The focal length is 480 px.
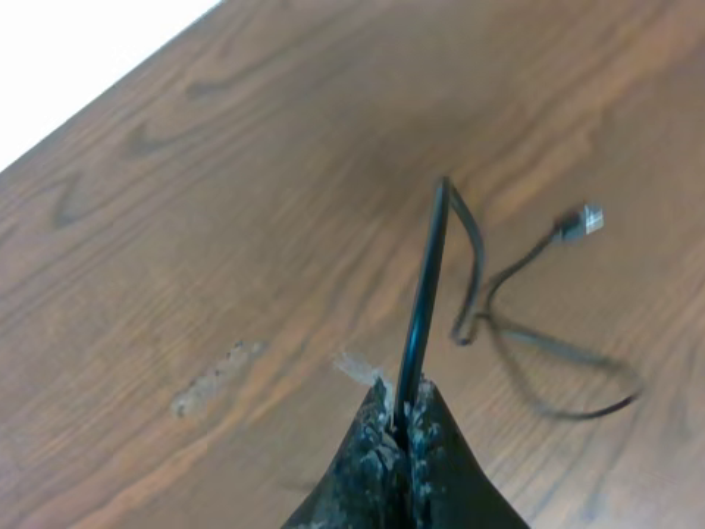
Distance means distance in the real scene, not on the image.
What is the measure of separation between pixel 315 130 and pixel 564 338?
0.843ft

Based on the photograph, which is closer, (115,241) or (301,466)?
(301,466)

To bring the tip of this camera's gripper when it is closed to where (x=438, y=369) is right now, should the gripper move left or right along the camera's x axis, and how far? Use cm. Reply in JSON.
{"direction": "right", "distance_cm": 5.2}

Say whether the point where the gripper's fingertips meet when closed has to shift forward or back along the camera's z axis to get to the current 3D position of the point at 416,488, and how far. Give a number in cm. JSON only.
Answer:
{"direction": "back", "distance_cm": 3.4}

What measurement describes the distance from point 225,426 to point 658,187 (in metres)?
0.353

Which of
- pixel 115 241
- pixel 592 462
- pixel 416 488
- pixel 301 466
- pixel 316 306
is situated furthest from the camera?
pixel 115 241

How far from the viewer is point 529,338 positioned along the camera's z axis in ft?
1.027

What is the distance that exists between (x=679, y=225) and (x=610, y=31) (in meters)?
0.168

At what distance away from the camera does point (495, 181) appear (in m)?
0.350

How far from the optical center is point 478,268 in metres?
0.335

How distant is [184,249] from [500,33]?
318 millimetres

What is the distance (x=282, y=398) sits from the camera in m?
0.348

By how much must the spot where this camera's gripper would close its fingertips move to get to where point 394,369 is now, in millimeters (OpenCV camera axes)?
(22, 39, 237)

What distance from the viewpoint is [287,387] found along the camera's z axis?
349mm

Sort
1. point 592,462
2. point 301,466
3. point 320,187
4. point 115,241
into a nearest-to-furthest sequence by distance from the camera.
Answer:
point 592,462
point 301,466
point 320,187
point 115,241

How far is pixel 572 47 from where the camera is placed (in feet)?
1.193

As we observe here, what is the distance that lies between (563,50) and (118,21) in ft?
1.253

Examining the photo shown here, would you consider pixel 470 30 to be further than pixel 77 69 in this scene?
No

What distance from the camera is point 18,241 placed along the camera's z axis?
1.493 feet

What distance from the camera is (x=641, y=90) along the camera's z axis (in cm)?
33.9

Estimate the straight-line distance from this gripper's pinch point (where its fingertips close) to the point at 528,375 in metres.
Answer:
0.242

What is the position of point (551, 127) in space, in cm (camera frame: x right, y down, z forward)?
(15.2, -10.4, 35.0)

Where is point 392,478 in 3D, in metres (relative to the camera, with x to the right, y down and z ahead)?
(0.006, 0.030, 0.066)

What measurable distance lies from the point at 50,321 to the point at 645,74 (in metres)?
0.519

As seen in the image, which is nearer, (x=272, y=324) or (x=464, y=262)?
(x=464, y=262)

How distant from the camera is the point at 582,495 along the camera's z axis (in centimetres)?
27.9

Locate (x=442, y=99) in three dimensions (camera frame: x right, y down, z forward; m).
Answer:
(0.074, -0.134, 0.382)
